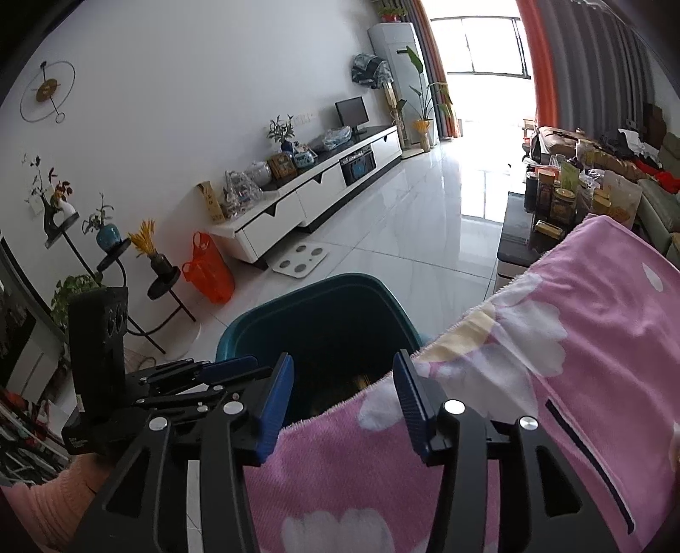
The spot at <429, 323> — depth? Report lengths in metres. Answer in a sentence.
I'd say 0.98 m.

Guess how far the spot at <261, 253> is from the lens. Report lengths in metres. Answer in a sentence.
It's 1.45 m away.

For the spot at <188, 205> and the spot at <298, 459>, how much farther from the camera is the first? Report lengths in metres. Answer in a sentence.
The spot at <188, 205> sits 1.18 m further back.

